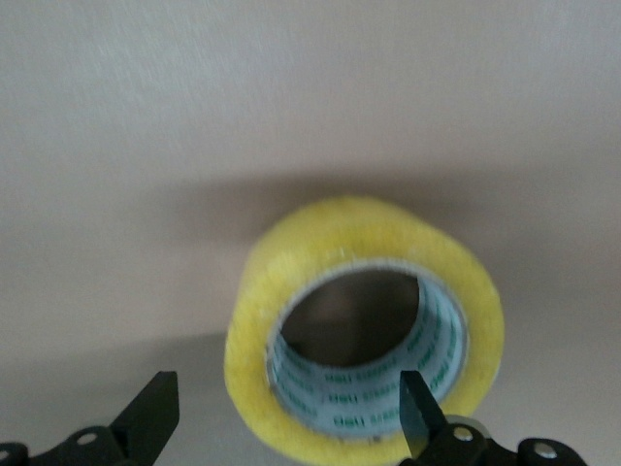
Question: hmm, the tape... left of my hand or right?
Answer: right

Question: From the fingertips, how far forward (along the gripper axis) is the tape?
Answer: approx. 0.028 m

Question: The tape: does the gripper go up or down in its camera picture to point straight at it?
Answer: up

